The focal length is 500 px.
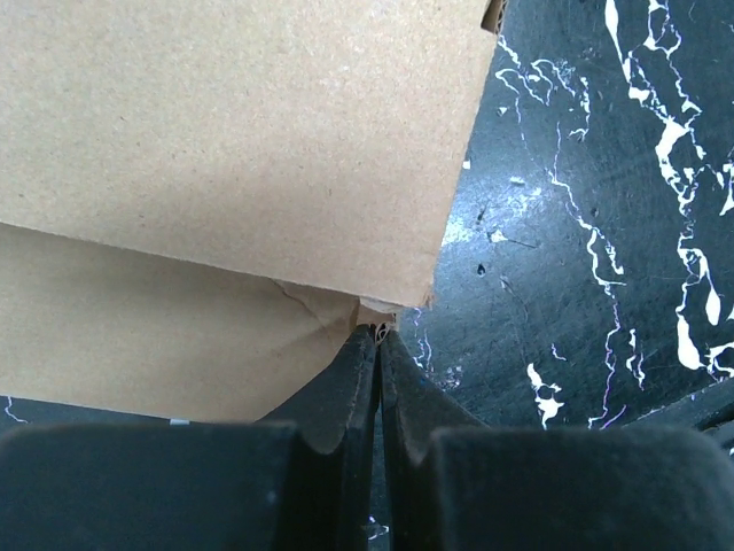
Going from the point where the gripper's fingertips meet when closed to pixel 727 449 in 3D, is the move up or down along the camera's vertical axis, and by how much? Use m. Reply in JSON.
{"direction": "down", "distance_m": 0.061}

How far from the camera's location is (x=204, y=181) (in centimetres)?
9.8

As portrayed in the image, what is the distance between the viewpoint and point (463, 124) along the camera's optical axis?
104mm

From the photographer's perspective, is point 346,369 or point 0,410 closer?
point 346,369

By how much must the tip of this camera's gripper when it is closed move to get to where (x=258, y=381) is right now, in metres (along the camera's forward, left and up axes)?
(0.021, 0.040, -0.017)

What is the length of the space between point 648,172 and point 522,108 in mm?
56

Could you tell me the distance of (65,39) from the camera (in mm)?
90

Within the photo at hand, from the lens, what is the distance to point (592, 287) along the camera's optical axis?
0.611 ft

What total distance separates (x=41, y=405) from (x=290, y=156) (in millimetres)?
134

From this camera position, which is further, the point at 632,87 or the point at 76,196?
the point at 632,87

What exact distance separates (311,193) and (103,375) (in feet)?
0.344

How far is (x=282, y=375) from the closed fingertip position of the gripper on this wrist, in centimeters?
4.2

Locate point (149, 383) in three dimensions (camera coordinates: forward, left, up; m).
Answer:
(0.163, 0.071, -0.035)

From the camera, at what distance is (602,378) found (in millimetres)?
196

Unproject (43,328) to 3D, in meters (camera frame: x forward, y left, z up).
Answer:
(0.154, 0.099, -0.016)

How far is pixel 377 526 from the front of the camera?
10.2cm

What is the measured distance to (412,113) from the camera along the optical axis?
10.1cm

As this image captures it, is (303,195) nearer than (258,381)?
Yes

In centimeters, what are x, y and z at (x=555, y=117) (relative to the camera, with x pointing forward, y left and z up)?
(17.0, -6.6, 5.5)

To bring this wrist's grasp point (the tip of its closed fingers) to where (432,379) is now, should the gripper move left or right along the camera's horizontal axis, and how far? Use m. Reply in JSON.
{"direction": "right", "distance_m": 0.022}

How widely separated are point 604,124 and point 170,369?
0.171m

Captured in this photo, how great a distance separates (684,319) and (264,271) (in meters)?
0.176

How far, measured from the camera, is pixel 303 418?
8.1 centimetres

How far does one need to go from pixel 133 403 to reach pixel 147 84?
11.0cm

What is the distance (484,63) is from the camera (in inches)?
4.01
